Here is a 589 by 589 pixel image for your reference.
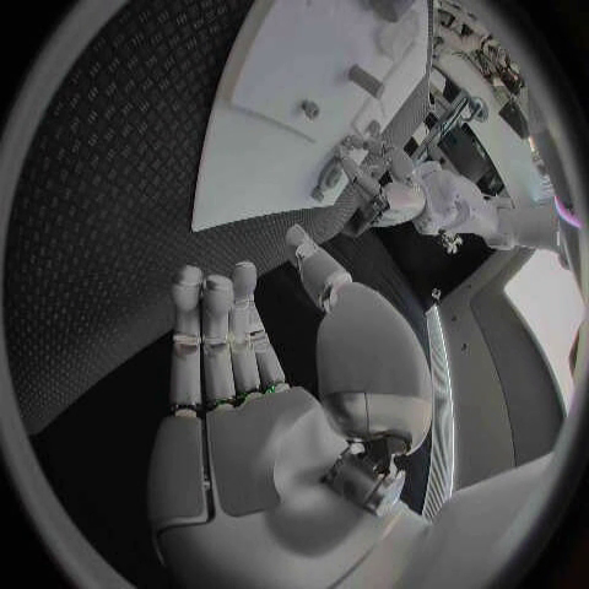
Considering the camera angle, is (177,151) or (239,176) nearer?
(177,151)

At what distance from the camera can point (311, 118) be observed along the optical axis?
12.0 cm

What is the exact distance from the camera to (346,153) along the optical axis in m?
0.237

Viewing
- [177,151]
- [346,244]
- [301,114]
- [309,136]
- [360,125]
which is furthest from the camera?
[346,244]

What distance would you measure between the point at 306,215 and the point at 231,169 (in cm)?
24.8

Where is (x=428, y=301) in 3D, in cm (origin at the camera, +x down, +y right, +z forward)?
(10.5, 254.9, 238.9)

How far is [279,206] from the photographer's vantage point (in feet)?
0.841

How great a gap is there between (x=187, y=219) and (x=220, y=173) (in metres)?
0.052

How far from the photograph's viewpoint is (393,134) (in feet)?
1.114

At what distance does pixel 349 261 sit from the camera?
73.84 inches

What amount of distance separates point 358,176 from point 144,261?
0.298 m

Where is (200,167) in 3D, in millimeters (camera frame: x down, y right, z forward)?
(-89, -78, 115)

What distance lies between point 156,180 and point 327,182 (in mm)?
269

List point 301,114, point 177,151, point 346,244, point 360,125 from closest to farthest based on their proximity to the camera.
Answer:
1. point 177,151
2. point 301,114
3. point 360,125
4. point 346,244

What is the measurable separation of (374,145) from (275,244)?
0.253m

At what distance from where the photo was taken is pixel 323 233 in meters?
0.590

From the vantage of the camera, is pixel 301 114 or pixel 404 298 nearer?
pixel 301 114

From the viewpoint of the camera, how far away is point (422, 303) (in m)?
2.465

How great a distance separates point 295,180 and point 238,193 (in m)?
0.099

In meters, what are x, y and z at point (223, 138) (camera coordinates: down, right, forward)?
(-0.106, -0.056, 0.109)

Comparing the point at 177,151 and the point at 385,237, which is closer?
the point at 177,151

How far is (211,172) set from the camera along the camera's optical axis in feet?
0.415

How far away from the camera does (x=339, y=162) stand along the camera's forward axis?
0.841 ft
